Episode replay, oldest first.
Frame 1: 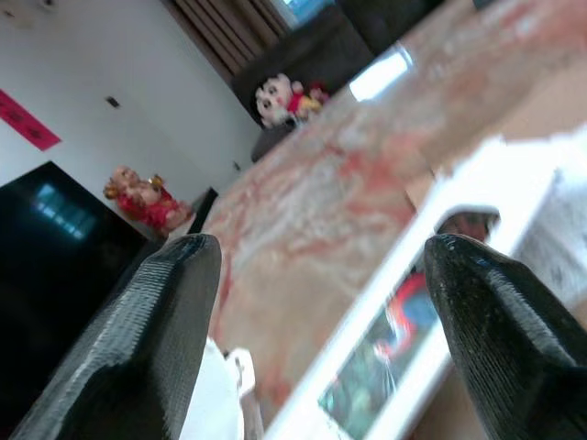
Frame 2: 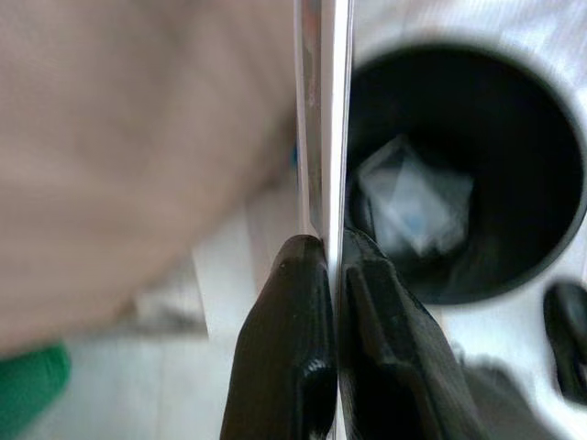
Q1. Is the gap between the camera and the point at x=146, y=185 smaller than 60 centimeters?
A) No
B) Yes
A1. B

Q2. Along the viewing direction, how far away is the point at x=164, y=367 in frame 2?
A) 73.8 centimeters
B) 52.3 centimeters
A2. A

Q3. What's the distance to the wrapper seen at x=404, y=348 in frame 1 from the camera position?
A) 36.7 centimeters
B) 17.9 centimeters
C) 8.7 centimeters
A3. B

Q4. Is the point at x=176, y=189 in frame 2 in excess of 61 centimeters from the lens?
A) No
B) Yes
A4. A

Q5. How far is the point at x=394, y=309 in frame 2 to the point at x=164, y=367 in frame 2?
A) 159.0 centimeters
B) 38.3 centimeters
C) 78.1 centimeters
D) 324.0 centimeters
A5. C

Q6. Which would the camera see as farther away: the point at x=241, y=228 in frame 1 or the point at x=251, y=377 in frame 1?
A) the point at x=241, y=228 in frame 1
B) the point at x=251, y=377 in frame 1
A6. A

